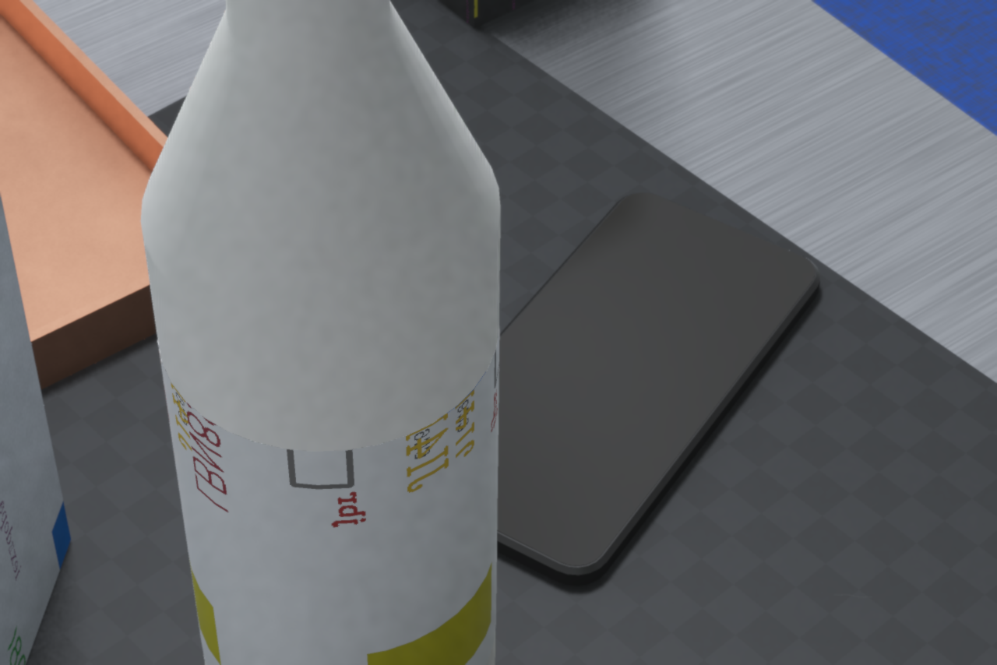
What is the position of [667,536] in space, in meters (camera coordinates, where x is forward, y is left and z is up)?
(0.649, -0.049, -0.059)

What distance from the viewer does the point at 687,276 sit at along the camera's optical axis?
2.339ft

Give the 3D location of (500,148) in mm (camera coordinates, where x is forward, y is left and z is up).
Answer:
(768, -1, 63)

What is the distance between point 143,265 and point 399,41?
0.302 m

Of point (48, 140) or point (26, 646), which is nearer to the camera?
point (26, 646)

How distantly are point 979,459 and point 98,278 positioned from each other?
283mm

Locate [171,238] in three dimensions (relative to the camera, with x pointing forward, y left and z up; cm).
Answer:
(45.4, 6.6, 1.9)

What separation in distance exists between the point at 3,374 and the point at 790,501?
234mm

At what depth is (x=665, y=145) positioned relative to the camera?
771 mm

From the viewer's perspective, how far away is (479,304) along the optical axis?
0.470 meters

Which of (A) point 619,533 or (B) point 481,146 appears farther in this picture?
(B) point 481,146

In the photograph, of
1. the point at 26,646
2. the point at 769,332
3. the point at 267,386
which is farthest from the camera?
the point at 769,332

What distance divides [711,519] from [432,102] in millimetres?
242

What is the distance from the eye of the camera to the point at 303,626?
0.517m

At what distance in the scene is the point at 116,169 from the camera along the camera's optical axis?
2.475ft

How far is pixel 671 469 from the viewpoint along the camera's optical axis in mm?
657

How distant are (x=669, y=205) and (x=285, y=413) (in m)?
0.296

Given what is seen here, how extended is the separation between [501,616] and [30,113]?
0.883ft

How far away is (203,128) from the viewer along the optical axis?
0.441m

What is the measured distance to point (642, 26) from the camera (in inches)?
32.19

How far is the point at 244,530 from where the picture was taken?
49.8cm

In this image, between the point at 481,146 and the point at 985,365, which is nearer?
the point at 985,365

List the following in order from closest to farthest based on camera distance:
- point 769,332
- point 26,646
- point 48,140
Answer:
point 26,646 < point 769,332 < point 48,140
